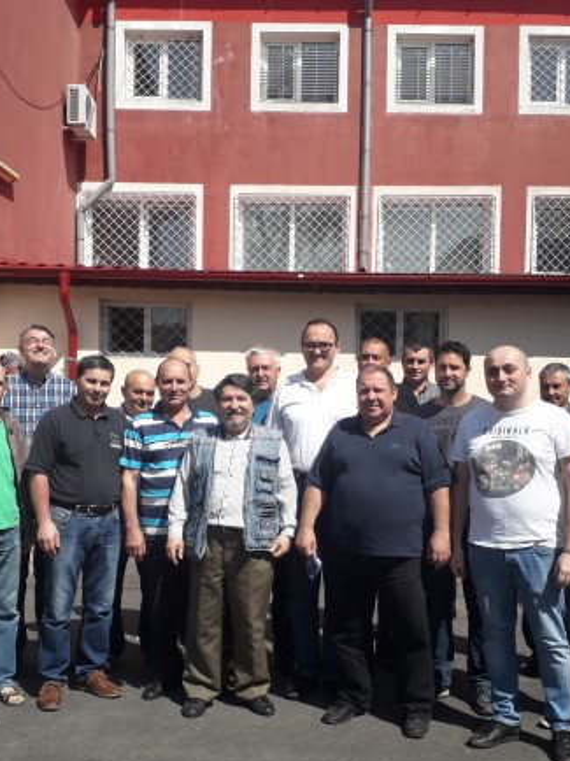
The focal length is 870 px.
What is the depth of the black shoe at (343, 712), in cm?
418.6
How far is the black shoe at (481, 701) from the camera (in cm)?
433.7
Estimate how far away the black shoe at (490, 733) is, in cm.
389.0
